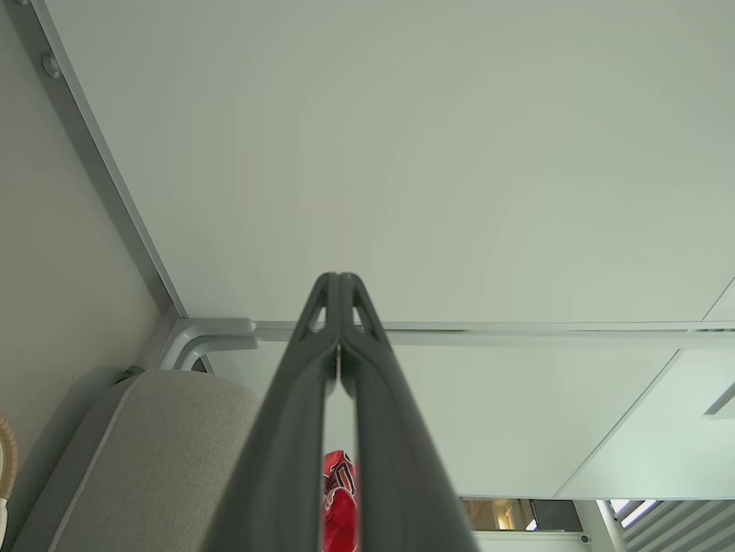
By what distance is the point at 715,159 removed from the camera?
602 mm

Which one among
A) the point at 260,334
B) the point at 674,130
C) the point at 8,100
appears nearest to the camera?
the point at 8,100

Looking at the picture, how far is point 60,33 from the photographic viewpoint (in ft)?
1.525

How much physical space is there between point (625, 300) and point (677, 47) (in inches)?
16.96

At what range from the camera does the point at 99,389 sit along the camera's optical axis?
63.2cm

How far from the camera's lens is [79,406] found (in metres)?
0.582

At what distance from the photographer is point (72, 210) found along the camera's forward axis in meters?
0.573

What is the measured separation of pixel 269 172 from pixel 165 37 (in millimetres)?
231

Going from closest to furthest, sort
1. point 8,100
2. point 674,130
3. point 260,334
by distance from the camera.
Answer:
1. point 8,100
2. point 674,130
3. point 260,334

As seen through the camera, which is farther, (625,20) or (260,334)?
(260,334)

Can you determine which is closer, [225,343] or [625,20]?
[625,20]

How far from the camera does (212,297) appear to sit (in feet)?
2.487

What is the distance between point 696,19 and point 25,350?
40.65 inches

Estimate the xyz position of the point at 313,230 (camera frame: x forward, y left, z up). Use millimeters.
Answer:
(679, 99, 84)

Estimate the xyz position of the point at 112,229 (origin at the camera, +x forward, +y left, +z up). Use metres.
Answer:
(0.660, 0.487, 0.091)

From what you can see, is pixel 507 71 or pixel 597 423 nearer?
pixel 507 71

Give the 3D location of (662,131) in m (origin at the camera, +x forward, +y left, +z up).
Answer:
(0.580, -0.434, 0.213)

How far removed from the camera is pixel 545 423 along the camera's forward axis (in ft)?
3.175

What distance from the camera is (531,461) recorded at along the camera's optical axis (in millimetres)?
1081

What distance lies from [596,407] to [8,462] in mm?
1099

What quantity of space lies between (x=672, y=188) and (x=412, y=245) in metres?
0.421

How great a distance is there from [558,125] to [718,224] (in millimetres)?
341

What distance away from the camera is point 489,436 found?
100.2cm
